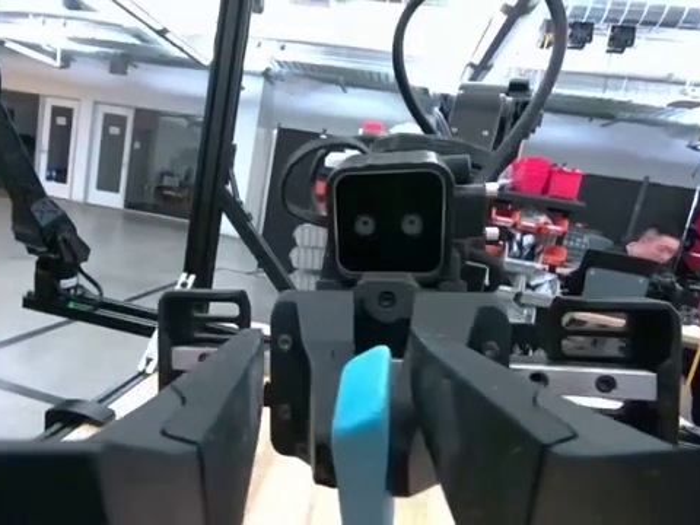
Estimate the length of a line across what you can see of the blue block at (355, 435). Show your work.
Physical size ≈ 1.1 cm
Edge pixels: (333, 435), (388, 435)
Size in the image = 388 - 333 = 55 px
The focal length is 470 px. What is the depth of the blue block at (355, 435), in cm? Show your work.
Depth = focal length × physical size / size in the image = 470 × 1.1 / 55 = 9.4 cm
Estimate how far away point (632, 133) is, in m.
4.153
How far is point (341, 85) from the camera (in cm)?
459.0
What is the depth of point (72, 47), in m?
4.761
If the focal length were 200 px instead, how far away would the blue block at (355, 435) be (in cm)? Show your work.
Depth = focal length × physical size / size in the image = 200 × 1.1 / 55 = 4.0 cm
